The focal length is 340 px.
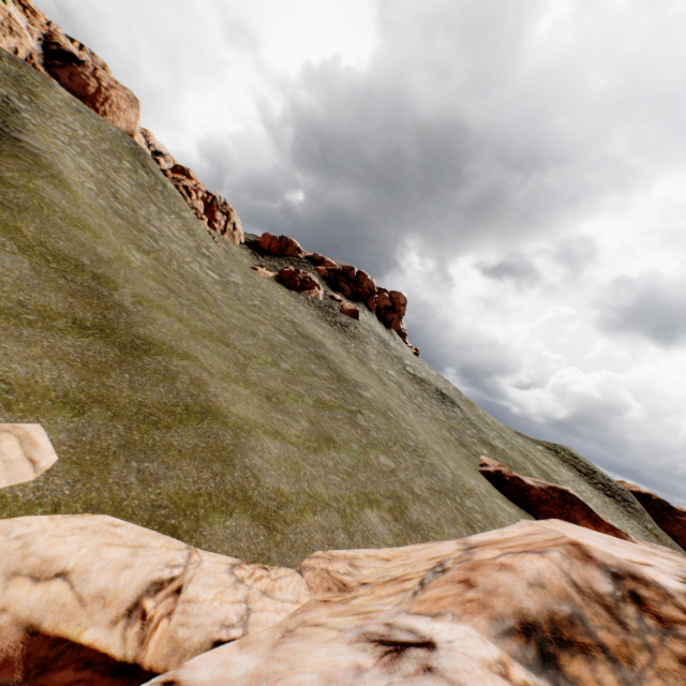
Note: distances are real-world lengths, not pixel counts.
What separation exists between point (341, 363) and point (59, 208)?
60.9 ft

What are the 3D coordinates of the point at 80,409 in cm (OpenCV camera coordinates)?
(-636, 163, 833)

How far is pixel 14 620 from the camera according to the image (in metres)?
4.43

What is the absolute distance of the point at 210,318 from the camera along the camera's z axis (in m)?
18.2

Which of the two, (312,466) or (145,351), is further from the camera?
(312,466)

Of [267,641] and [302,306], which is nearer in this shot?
[267,641]

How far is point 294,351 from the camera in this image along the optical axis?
77.4 ft

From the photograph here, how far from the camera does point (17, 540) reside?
523cm

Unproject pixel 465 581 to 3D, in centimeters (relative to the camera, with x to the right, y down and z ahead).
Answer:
(206, 400, 575)

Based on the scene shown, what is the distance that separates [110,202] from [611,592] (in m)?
26.3

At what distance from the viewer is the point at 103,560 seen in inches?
218

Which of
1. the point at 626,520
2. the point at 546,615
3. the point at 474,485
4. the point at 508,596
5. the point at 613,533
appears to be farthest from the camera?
the point at 626,520

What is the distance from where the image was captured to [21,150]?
15797mm

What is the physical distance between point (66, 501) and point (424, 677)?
673 cm

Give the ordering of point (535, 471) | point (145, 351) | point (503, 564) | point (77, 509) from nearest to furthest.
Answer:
1. point (503, 564)
2. point (77, 509)
3. point (145, 351)
4. point (535, 471)

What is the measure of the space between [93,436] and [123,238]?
13.5 m

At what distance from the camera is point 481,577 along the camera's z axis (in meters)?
5.71

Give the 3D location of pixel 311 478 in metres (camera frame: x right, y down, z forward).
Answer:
(-1.09, 4.65, 11.77)

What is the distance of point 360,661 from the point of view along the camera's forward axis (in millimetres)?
4180

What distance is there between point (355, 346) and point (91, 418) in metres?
29.7

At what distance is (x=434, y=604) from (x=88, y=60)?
193 ft

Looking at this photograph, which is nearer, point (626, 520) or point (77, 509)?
point (77, 509)

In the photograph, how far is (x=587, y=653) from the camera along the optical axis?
13.8 ft
